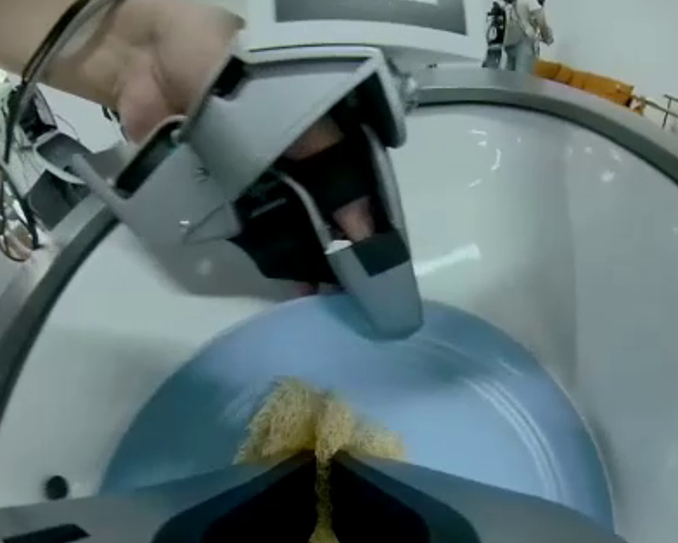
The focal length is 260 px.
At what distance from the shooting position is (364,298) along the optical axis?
106 mm

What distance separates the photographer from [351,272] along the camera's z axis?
99 millimetres

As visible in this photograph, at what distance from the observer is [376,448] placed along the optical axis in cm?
9.9

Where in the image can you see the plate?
(493, 396)

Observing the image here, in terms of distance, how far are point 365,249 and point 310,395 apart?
68 millimetres

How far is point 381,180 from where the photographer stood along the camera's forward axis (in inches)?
3.47

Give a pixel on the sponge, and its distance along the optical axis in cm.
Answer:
[303, 421], 10.2 cm

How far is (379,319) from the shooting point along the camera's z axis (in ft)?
0.373

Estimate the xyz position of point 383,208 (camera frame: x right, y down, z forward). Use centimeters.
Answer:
(1.5, -2.2, 9.1)

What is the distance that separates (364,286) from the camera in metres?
0.103

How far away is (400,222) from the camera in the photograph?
92 mm

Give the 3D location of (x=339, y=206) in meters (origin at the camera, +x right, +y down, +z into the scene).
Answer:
(0.000, -0.023, 0.093)

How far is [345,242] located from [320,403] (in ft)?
0.229

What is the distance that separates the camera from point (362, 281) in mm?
102

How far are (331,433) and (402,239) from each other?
0.275 ft
